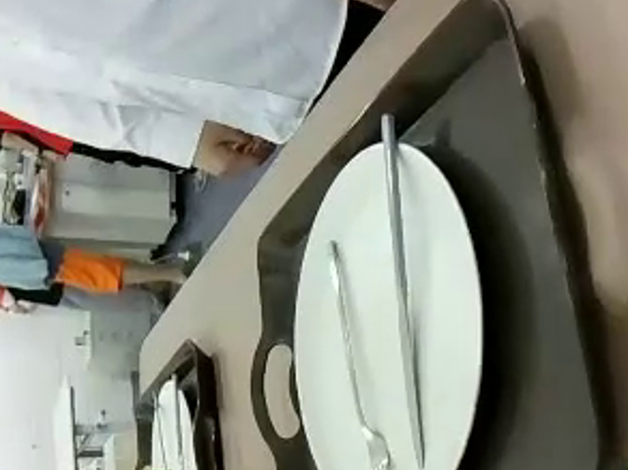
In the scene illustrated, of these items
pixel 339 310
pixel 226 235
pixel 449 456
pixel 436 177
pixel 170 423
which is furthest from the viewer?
pixel 170 423

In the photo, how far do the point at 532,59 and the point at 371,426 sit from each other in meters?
0.257

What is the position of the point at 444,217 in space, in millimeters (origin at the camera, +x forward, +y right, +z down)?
(447, 76, -10)

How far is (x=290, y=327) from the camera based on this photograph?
69.0 cm

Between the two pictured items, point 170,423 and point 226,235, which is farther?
point 170,423

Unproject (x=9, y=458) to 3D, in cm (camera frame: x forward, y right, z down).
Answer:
(518.0, -224.3, 156.3)

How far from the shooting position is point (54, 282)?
475.3 cm

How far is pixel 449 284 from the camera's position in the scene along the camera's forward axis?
0.436 m

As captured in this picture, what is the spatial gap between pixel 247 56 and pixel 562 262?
477 millimetres

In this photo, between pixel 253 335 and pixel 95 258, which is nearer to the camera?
pixel 253 335

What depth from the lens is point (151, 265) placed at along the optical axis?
4931 mm

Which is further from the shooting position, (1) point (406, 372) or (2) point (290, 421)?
(2) point (290, 421)

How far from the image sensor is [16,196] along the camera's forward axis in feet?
17.528

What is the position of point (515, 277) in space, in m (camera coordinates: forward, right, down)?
(0.407, 0.108, 0.023)

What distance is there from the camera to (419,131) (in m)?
0.514

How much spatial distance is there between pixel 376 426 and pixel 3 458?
5.398 m

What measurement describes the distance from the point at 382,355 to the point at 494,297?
10.6cm

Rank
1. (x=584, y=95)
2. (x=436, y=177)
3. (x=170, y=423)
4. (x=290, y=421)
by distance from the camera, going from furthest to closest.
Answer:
1. (x=170, y=423)
2. (x=290, y=421)
3. (x=436, y=177)
4. (x=584, y=95)

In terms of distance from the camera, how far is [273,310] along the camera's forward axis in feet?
2.377

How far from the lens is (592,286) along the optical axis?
35.9 cm

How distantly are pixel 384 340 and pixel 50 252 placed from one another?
463.1cm

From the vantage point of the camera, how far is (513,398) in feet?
1.315

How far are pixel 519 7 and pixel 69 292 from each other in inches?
215.19
